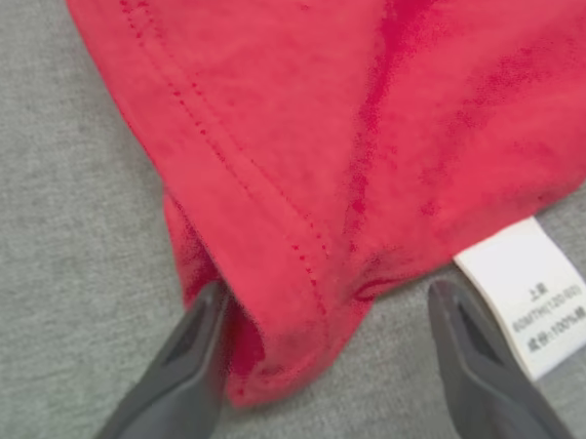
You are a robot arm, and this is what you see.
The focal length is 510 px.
- I'd like the distance from the camera to point (125, 66). Give it in cm.
- Roughly 12.9 centimeters from the viewpoint.
- Where in the image can you see the white care label?
- (534, 296)
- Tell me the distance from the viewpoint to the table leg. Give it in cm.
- I can't tell, because I don't see any table leg.
